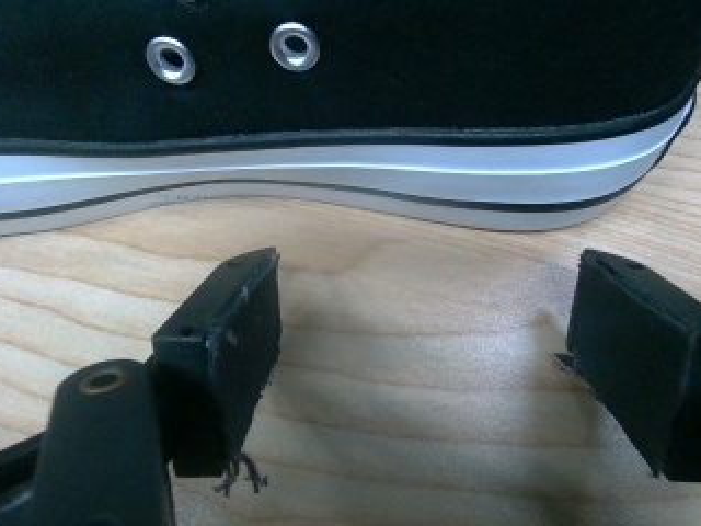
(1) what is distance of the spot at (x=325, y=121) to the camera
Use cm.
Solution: about 9.4 centimetres
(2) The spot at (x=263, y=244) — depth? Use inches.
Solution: about 4.7 inches
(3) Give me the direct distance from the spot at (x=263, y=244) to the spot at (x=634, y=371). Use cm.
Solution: about 8.5 centimetres
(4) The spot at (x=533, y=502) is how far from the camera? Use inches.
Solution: about 3.5 inches
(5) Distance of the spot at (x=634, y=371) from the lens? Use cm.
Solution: about 7.1 centimetres
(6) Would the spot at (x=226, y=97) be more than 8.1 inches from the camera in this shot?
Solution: no
